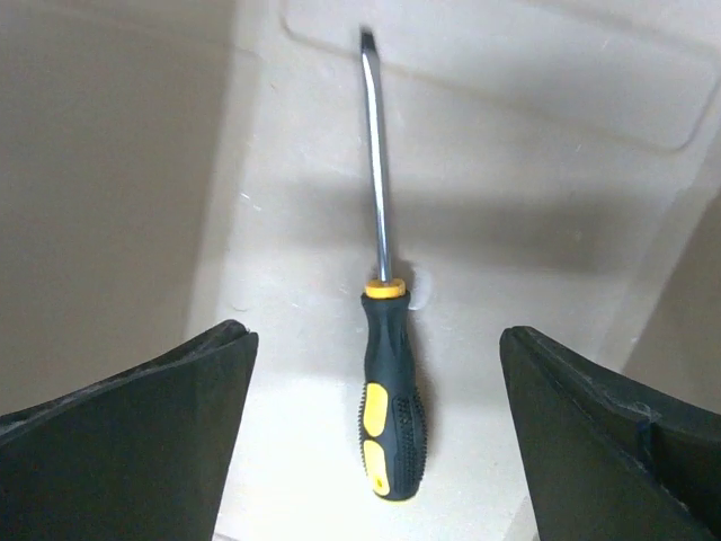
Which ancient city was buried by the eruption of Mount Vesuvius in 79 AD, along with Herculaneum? Pompeii
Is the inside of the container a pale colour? Yes, the inside of the container is a pale, off-white colour.
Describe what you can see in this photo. A screwdriver with a black and yellow handle and a shiny metal shaft lies on the bottom of a pale container. Two dark gripper fingers reach in from the lower left and lower right, one on each side of the handle.
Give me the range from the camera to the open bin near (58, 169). The open bin near (58, 169) sits about 22.1 centimetres away.
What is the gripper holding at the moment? The gripper isn't holding anything; its fingers are open.
